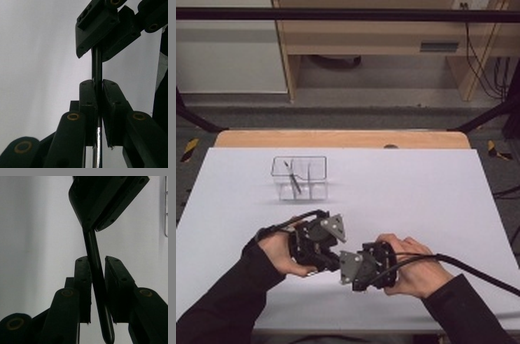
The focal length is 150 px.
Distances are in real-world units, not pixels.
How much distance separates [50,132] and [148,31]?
0.15m

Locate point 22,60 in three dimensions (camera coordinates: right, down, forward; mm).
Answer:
(-81, -31, 197)

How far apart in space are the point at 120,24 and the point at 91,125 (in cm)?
6.3

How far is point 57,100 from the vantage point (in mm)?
193

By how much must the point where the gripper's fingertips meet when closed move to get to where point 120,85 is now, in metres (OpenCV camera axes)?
(0.041, -0.004, 0.093)

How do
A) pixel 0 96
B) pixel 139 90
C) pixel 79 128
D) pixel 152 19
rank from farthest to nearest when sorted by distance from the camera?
pixel 139 90 > pixel 0 96 > pixel 152 19 > pixel 79 128

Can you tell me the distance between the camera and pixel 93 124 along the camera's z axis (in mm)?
76

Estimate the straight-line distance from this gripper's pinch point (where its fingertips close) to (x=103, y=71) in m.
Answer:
0.10

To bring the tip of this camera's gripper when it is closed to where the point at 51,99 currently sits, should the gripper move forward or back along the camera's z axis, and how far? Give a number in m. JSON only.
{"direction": "forward", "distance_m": 0.079}

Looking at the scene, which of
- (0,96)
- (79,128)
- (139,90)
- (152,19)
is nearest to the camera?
(79,128)

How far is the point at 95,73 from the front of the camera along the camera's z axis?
9.1 cm

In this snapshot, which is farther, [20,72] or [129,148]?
[20,72]

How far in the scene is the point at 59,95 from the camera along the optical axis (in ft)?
0.64

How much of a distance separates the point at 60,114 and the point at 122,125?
0.412 feet

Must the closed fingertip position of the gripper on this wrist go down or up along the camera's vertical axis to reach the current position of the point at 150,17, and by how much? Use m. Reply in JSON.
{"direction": "up", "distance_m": 0.046}

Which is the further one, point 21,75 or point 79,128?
point 21,75

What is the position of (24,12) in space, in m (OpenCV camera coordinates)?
(-0.084, -0.100, 0.209)

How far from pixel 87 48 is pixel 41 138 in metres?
0.13

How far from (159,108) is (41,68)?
250 mm

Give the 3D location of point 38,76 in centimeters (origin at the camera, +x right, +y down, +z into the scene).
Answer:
(-5.9, -1.0, 19.5)

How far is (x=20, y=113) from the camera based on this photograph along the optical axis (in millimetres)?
185

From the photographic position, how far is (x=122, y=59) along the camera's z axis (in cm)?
21.2

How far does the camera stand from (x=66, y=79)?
0.20 meters

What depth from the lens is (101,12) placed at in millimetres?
87

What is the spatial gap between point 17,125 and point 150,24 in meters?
0.17

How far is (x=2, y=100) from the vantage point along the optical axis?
185mm
